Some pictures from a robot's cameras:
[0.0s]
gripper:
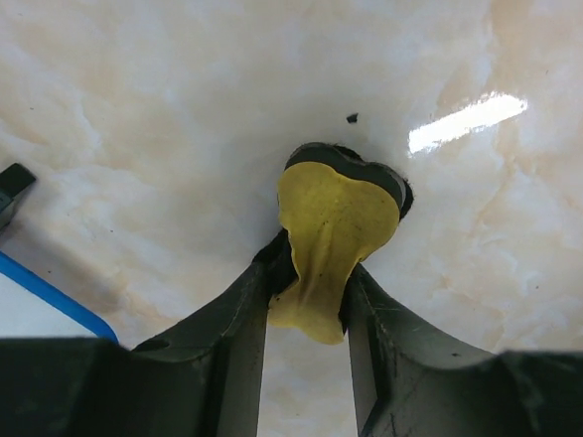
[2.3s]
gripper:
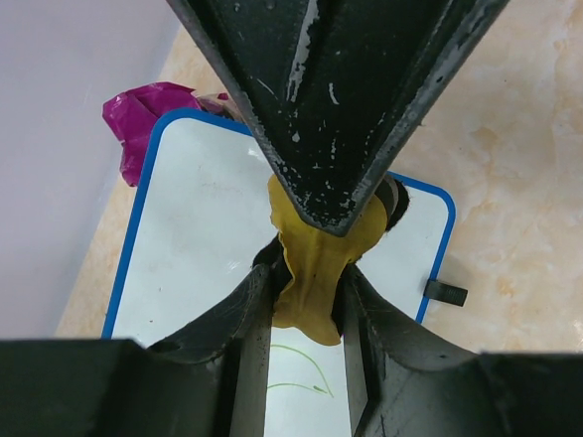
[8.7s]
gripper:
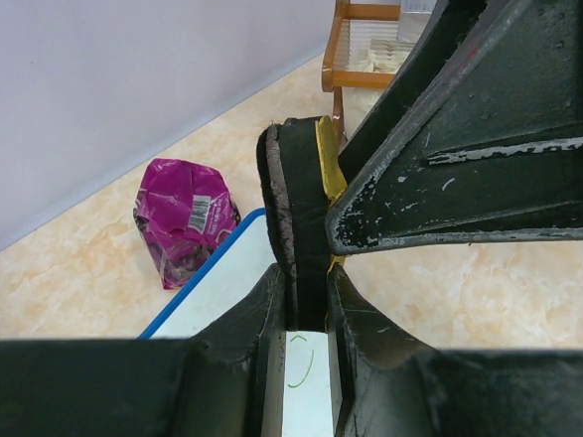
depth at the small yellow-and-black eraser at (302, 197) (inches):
4.6
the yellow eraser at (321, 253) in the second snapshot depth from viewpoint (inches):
4.6
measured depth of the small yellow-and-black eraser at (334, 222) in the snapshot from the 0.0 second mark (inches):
4.4
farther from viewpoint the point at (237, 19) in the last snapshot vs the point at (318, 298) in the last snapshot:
point at (237, 19) in the last snapshot
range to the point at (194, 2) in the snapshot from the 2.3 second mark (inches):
2.6
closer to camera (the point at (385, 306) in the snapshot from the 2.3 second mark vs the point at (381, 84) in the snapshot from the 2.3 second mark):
point at (381, 84) in the snapshot from the 2.3 second mark
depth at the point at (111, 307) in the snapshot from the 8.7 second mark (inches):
18.8
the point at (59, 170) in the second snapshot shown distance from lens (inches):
20.8
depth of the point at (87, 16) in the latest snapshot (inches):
17.5
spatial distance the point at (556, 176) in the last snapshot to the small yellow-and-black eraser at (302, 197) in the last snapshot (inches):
2.7
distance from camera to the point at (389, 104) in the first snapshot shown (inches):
4.5
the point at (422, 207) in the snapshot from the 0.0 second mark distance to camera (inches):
5.2
